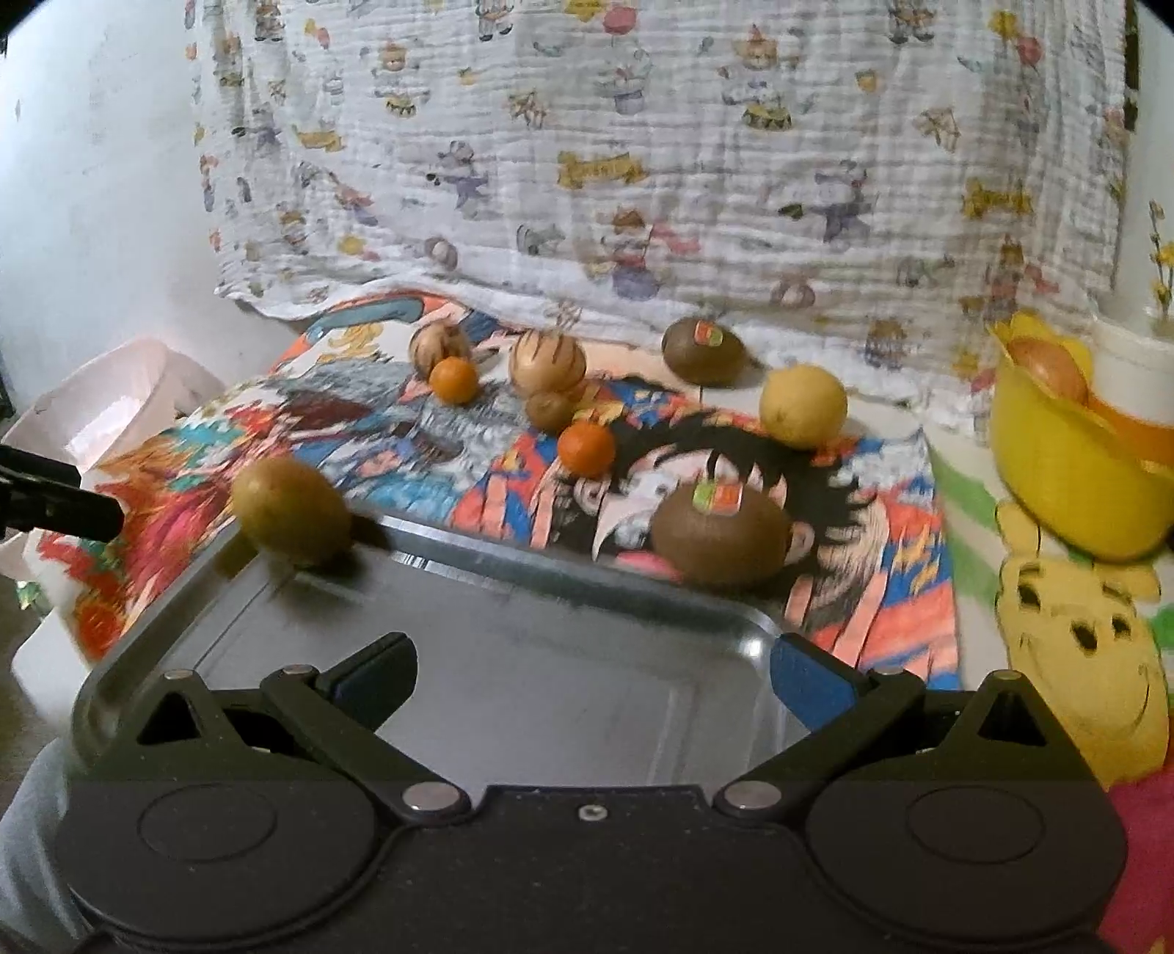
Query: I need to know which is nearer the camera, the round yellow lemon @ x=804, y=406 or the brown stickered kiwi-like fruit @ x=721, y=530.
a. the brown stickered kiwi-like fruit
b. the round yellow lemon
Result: a
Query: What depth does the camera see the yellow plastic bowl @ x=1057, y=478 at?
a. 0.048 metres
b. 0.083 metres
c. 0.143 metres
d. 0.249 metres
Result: d
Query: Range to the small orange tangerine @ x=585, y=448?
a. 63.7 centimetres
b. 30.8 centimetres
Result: b
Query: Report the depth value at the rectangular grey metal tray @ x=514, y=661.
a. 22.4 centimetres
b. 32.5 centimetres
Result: a
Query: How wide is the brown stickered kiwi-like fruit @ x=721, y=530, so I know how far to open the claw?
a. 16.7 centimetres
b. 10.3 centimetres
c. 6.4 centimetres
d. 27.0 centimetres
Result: c
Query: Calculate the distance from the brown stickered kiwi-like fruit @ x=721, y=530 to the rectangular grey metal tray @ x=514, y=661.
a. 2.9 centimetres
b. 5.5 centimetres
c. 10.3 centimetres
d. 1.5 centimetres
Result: c
